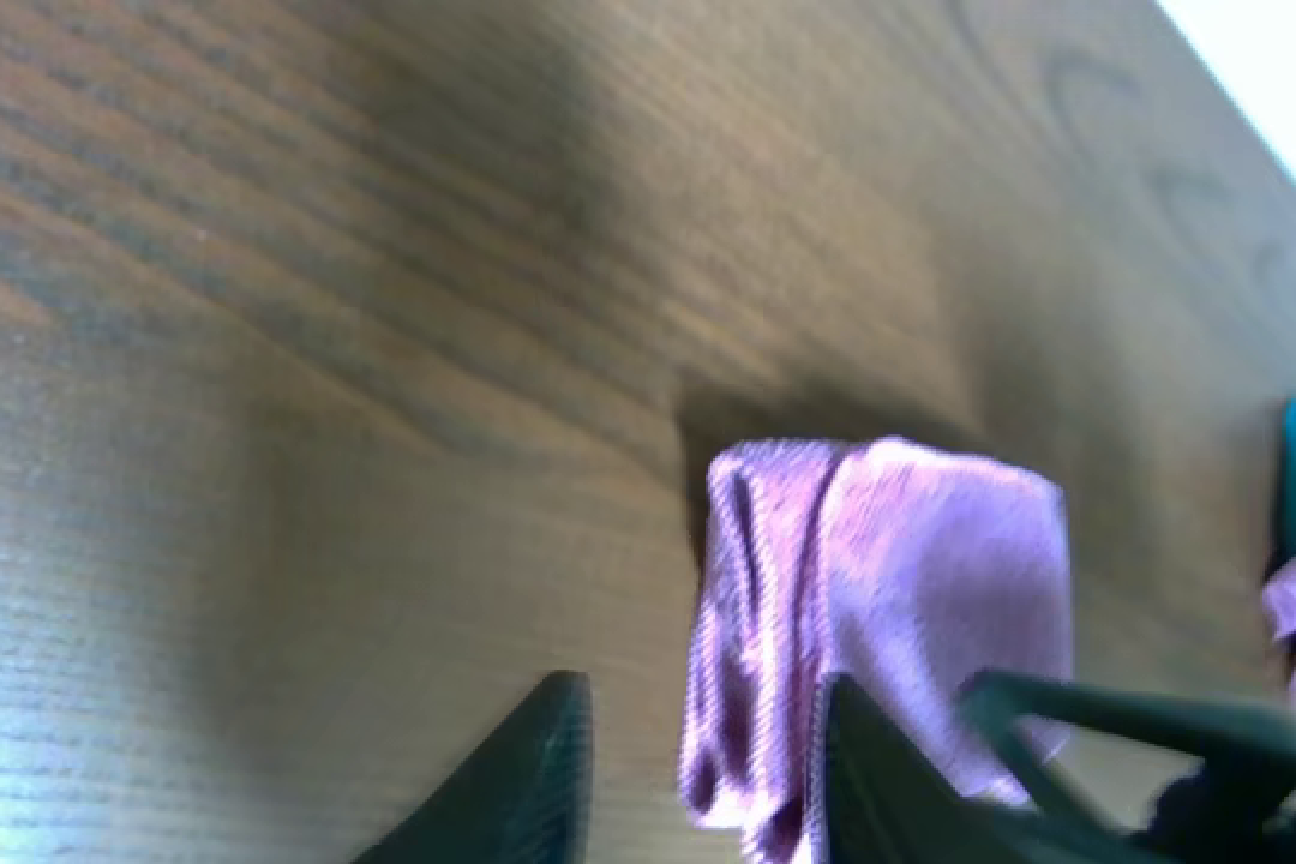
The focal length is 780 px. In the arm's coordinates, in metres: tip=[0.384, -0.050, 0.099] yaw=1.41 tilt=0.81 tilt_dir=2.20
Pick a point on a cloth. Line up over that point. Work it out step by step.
Cloth: at (886, 577)
Where the gripper would land: (415, 607)
Error right in the picture ≈ 0.119 m
Error up in the picture ≈ 0.005 m
Picture right, in the arm's axes = (cos(yaw), sin(yaw)) = (cos(1.41), sin(1.41)) = (0.160, 0.987)
Picture up, in the arm's axes = (-sin(yaw), cos(yaw)) = (-0.987, 0.160)
Move = error right × picture right + error up × picture up = 0.119 × (0.160, 0.987) + 0.005 × (-0.987, 0.160) = (0.014, 0.118) m
Goal = tip + move = (0.384, -0.050) + (0.014, 0.118) = (0.398, 0.068) m
Length of the move = √(0.014² + 0.118²) = 0.119 m
Lined up already (within 0.02 m)? 0.119 ≥ 0.02, so no
